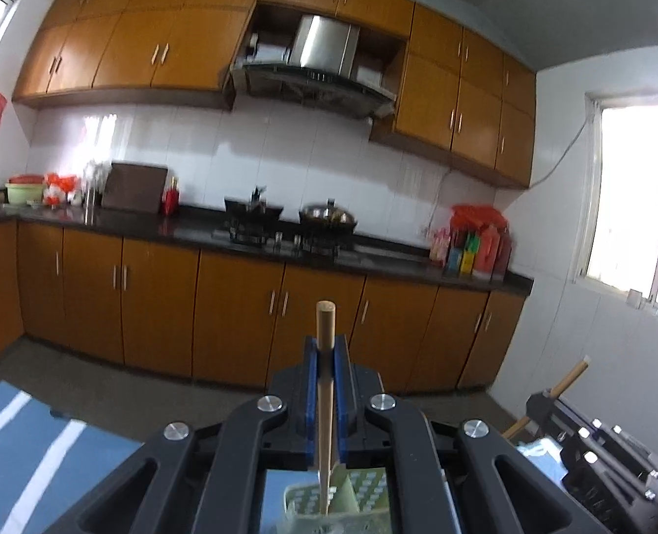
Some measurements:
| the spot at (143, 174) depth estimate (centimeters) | 150.5 |
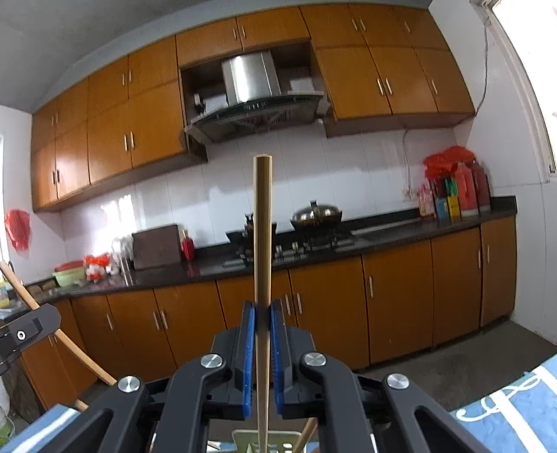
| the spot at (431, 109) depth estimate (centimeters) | 143.7 |
